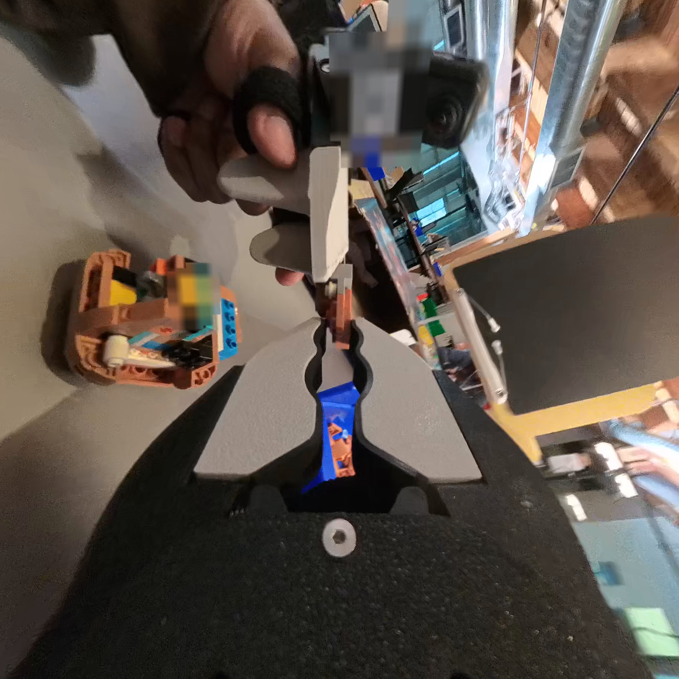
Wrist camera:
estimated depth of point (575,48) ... 2.440 meters
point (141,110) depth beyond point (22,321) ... 0.092 meters
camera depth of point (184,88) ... 0.157 meters
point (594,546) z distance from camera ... 4.544 meters
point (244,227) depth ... 0.274 meters
